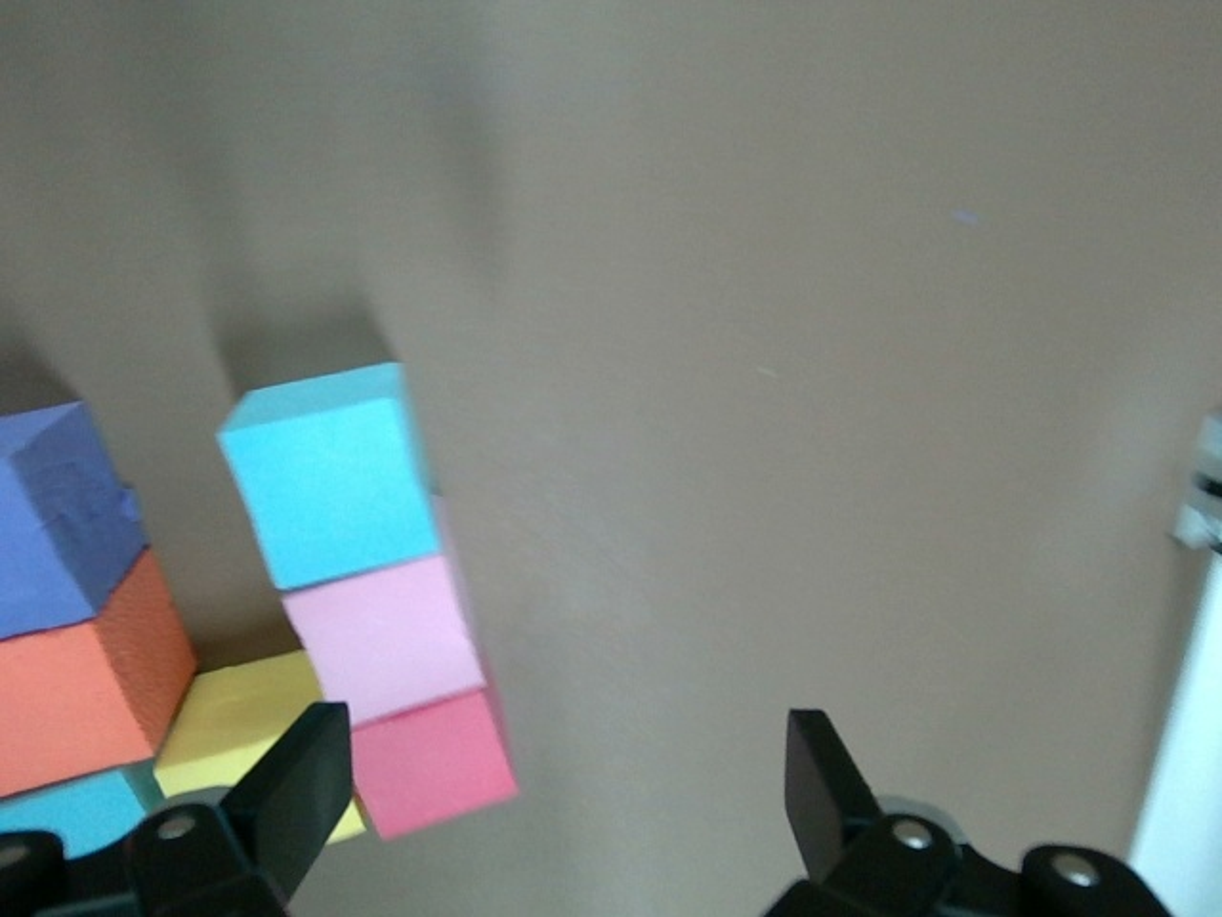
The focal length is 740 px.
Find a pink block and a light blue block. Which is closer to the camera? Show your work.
Pink block: pixel (384, 635), depth ≈ 27.5 cm
Light blue block: pixel (325, 453), depth ≈ 24.8 cm
Comparison: 24.8 < 27.5
Answer: light blue block
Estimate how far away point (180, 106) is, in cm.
25.6
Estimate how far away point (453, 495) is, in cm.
33.0
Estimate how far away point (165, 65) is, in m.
0.25
